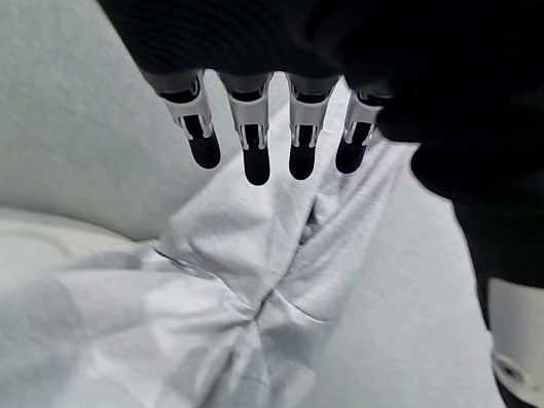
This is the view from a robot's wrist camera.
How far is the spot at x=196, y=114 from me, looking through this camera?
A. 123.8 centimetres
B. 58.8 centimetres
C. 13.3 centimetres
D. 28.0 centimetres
C
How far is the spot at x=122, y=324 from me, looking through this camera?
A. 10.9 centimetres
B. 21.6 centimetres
B
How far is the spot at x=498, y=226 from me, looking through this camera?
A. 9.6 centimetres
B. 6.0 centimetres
B
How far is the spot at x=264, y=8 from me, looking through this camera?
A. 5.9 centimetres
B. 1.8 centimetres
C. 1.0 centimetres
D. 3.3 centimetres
A
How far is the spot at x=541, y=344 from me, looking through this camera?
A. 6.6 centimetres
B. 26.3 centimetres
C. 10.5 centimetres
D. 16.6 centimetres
A
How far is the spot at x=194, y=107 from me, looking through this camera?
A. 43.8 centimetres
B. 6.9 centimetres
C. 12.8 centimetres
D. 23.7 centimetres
C
